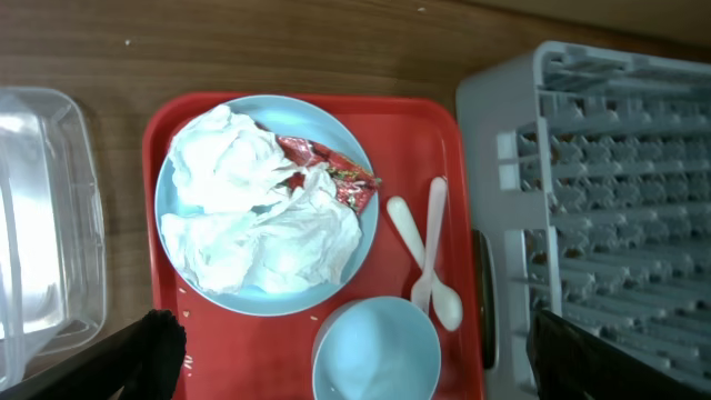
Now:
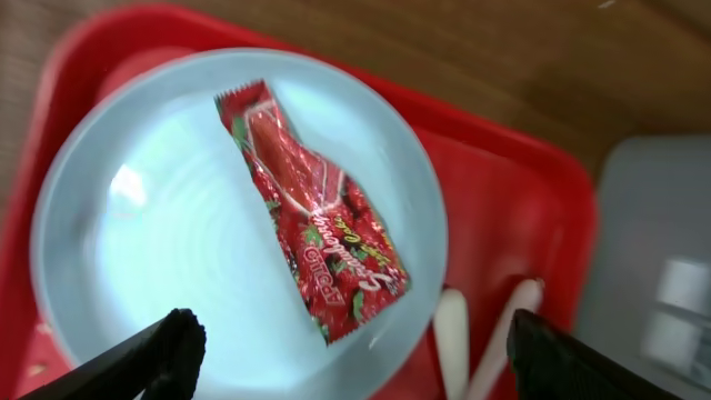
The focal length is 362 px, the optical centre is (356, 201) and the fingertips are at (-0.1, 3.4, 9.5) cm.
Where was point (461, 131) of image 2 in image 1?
[366, 108]
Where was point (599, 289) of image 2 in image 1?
[474, 167]
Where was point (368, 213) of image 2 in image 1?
[331, 154]
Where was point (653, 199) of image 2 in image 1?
[482, 107]
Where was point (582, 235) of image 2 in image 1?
[455, 141]
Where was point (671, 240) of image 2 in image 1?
[495, 126]
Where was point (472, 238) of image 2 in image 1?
[395, 165]
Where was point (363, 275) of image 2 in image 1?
[348, 185]
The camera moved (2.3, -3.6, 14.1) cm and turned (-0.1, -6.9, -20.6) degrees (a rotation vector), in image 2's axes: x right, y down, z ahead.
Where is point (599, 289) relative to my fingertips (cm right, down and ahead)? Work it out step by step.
Match in image 1: (474, 167)
Lens distortion: small
Without the rotation = (474, 167) rotated by (0.1, 6.9, 20.6) degrees = (528, 219)
Disparity in x = 528 - 599 = -71 px
Pixels from centre = 528 - 356 = 172 px
Depth = (focal length * move right - pixels from centre * move ahead) / disparity = (362 * 2.3 - 172 * 14.1) / (-71) = (832.6 - 2425.2) / (-71) = -1592.6 / (-71) = 22.4 cm
Right of the camera ≈ 15.2 cm
Down from the camera ≈ 5.5 cm
Offset = (right, down, depth) - fingertips = (15.2, 5.5, 22.4) - (-0.1, 3.4, 9.5) = (15.3, 2.1, 12.9) cm
Between the fingers? no
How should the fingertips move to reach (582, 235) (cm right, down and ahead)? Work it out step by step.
Match in image 1: (455, 141)
Lens distortion: small
Without the rotation = (455, 141) rotated by (0.1, 6.9, 20.6) degrees = (519, 186)
Disparity in x = 519 - 582 = -63 px
Pixels from centre = 519 - 356 = 163 px
Depth = (focal length * move right - pixels from centre * move ahead) / disparity = (362 * 2.3 - 163 * 14.1) / (-63) = (832.6 - 2298.3) / (-63) = -1465.7 / (-63) = 23.3 cm
Right of the camera ≈ 14.8 cm
Down from the camera ≈ 2.2 cm
Offset = (right, down, depth) - fingertips = (14.8, 2.2, 23.3) - (-0.1, 3.4, 9.5) = (14.9, -1.2, 13.8) cm
Between the fingers? no
